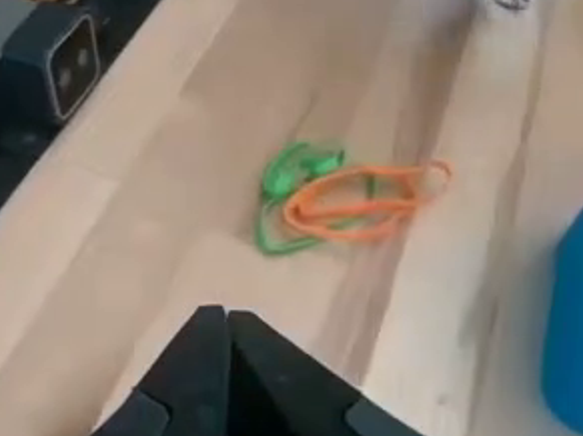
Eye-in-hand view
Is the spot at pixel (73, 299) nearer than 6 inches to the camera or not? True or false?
False.
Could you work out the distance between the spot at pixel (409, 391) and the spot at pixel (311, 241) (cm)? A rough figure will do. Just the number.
8
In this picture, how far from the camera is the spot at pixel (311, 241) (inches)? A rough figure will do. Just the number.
13
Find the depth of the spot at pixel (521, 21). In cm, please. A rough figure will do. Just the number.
45
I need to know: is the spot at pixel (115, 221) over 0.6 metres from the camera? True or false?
False.
